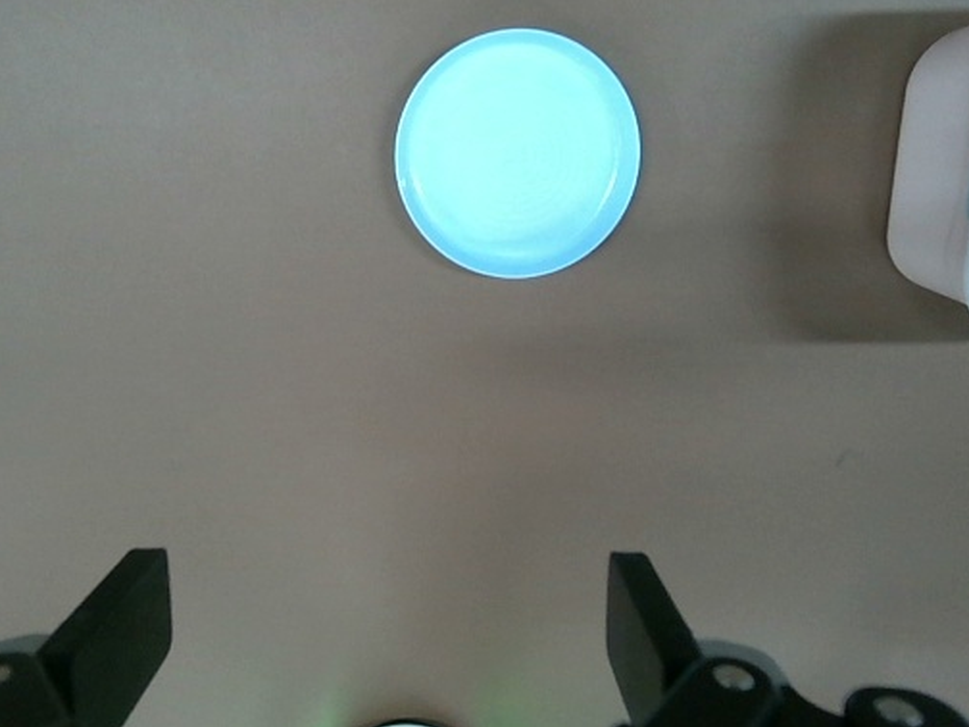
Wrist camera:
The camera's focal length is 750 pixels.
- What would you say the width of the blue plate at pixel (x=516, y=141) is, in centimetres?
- Looks like 18.6 centimetres.
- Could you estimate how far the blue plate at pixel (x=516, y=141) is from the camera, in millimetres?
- It's roughly 577 millimetres from the lens.
